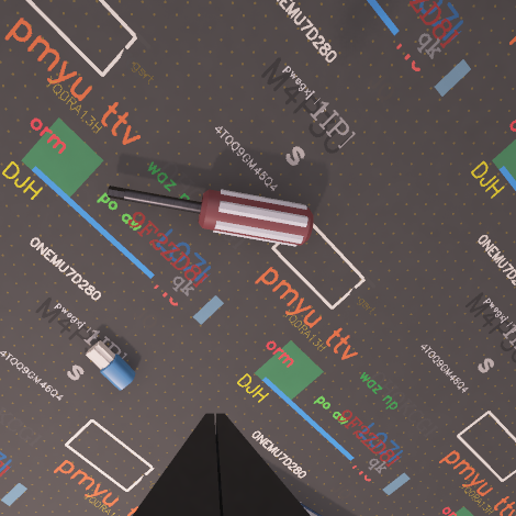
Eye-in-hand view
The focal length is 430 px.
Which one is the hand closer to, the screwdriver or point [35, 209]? the screwdriver
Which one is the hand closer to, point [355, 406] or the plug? the plug
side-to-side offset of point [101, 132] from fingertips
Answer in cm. 6.6 cm to the left.
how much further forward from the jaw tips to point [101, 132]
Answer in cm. Still 11.7 cm.
